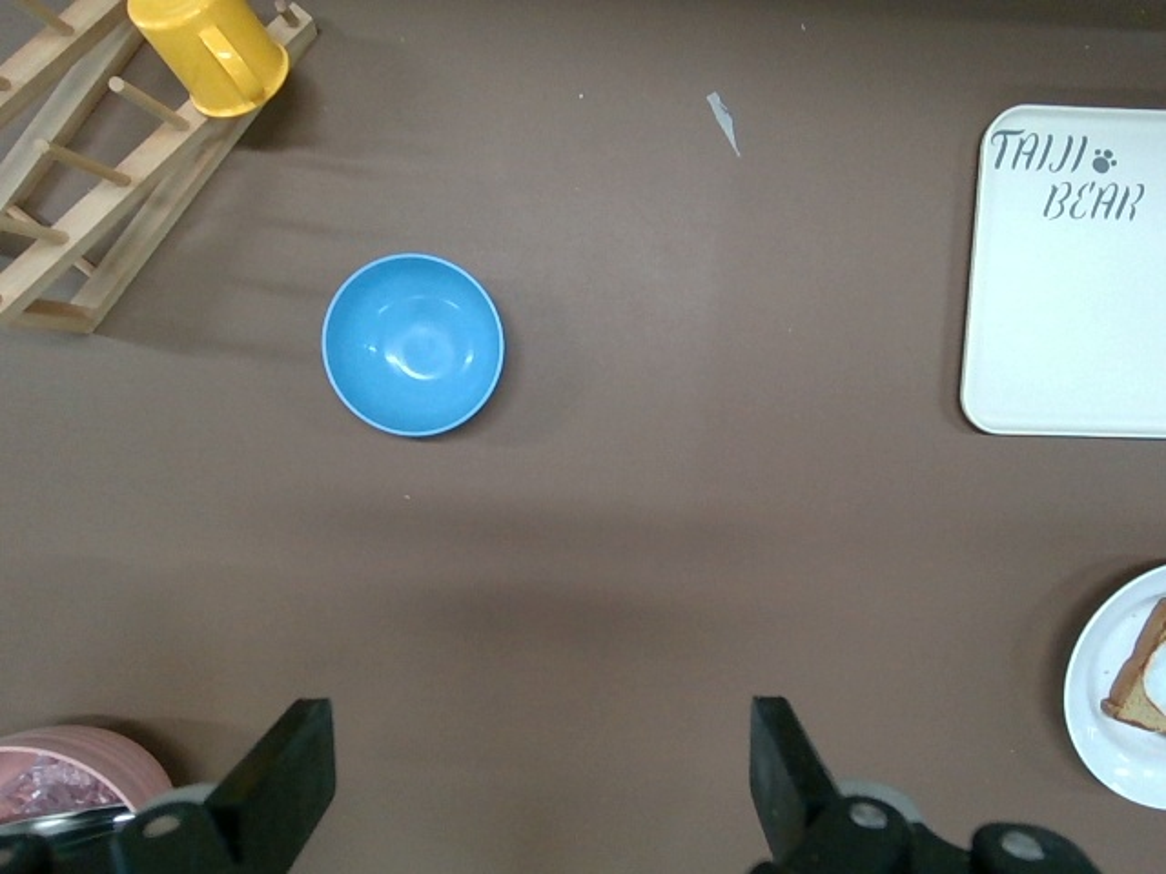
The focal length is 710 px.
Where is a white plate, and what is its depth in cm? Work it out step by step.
Pixel: (1066, 290)
Endpoints: (1063, 108), (1063, 434)
Apparent size = 434 - 108 = 326 px
Real size ≈ 26.4 cm
Distance = focal length × real size / apparent size = 710 × 26.4 / 326 = 57.5 cm
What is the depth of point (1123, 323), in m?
0.58
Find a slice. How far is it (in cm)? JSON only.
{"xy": [1135, 701], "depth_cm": 59.5}
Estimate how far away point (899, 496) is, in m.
0.59
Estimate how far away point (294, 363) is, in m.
0.57
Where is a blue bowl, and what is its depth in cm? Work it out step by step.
Pixel: (414, 345)
Endpoints: (413, 254), (413, 436)
Apparent size = 436 - 254 = 182 px
Real size ≈ 13.7 cm
Distance = focal length × real size / apparent size = 710 × 13.7 / 182 = 53.4 cm
